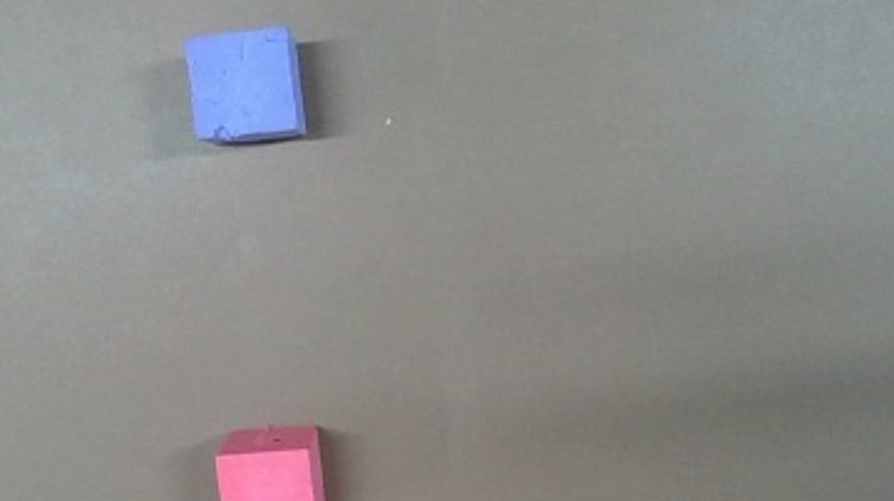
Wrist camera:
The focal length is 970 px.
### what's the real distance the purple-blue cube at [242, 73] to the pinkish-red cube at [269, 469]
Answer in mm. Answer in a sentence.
The pinkish-red cube at [269, 469] lies at a distance from the purple-blue cube at [242, 73] of about 240 mm.

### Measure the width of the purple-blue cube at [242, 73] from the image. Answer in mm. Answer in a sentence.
To fit around the purple-blue cube at [242, 73], the fingers should spread 63 mm.

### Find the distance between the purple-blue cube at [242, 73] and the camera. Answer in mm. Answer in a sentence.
In this image, the depth of the purple-blue cube at [242, 73] is roughly 561 mm.

